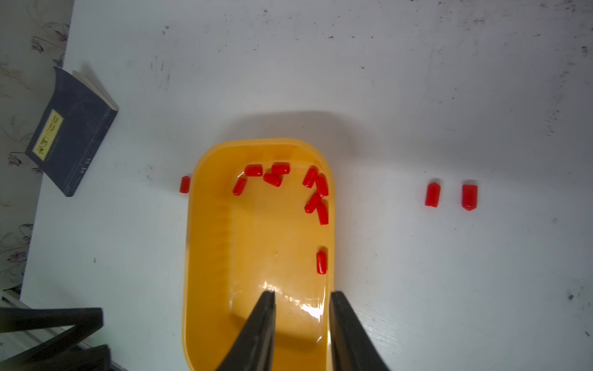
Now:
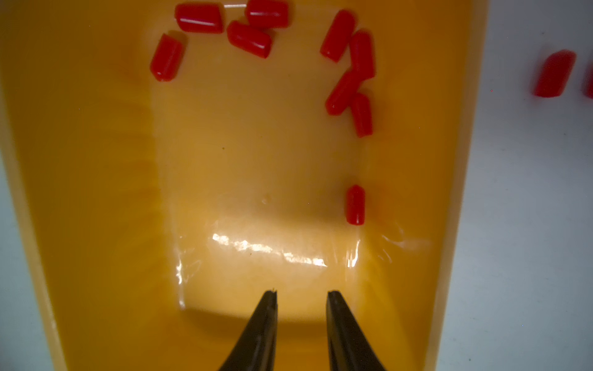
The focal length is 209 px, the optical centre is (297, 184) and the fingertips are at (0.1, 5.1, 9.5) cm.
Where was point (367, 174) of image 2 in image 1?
[326, 245]
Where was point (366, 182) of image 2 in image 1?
[326, 249]
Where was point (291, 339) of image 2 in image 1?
[285, 346]
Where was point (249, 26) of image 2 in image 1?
[272, 174]
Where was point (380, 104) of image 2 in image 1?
[330, 208]
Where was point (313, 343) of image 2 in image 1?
[298, 352]
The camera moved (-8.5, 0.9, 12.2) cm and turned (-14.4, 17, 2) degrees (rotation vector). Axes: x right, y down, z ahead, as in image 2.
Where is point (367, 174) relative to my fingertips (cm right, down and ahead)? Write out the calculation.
In image 1: (326, 245)
Lens distortion: small
Without the rotation = (326, 245) rotated by (14.4, -17, -2) degrees = (264, 191)
Disparity in x = 264 - 367 = -103 px
Pixels from centre = 264 - 297 = -33 px
Depth = (focal length · move right - pixels from centre · move ahead) / disparity = (209 · (-8.5) - (-33) · 12.2) / (-103) = (-1776.5 - (-402.6)) / (-103) = -1373.9 / (-103) = 13.3 cm
Right of the camera = (x - centre x) · depth / focal length = (367 - 297) · 13.3 / 209 = 4.5 cm
Down from the camera = (y - centre y) · depth / focal length = (174 - 184) · 13.3 / 209 = -0.6 cm
From the fingertips = (right, down, depth) - fingertips = (4.5, -0.6, 13.3) - (0.1, 5.1, 9.5) = (4.4, -5.7, 3.8) cm
Between the fingers? no
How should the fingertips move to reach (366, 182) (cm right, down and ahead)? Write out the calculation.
In image 1: (326, 249)
Lens distortion: small
Without the rotation = (326, 249) rotated by (14.4, -17, -2) degrees = (265, 194)
Disparity in x = 265 - 366 = -101 px
Pixels from centre = 265 - 297 = -32 px
Depth = (focal length · move right - pixels from centre · move ahead) / disparity = (209 · (-8.5) - (-32) · 12.2) / (-101) = (-1776.5 - (-390.4)) / (-101) = -1386.1 / (-101) = 13.7 cm
Right of the camera = (x - centre x) · depth / focal length = (366 - 297) · 13.7 / 209 = 4.5 cm
Down from the camera = (y - centre y) · depth / focal length = (182 - 184) · 13.7 / 209 = -0.1 cm
From the fingertips = (right, down, depth) - fingertips = (4.5, -0.1, 13.7) - (0.1, 5.1, 9.5) = (4.4, -5.2, 4.2) cm
Between the fingers? no
